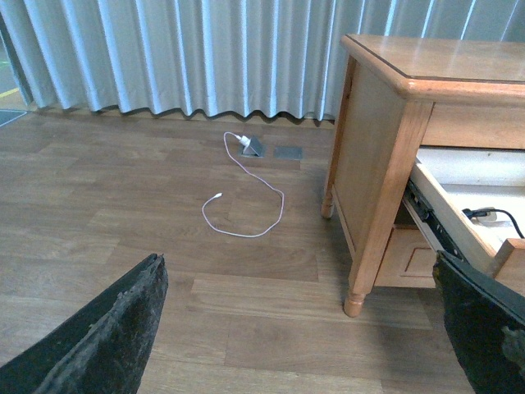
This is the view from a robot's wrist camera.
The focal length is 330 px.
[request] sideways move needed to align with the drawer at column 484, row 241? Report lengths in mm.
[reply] Right: 227 millimeters
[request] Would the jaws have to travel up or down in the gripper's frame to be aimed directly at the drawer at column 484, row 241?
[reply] Down
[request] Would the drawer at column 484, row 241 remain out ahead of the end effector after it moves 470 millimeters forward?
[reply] No
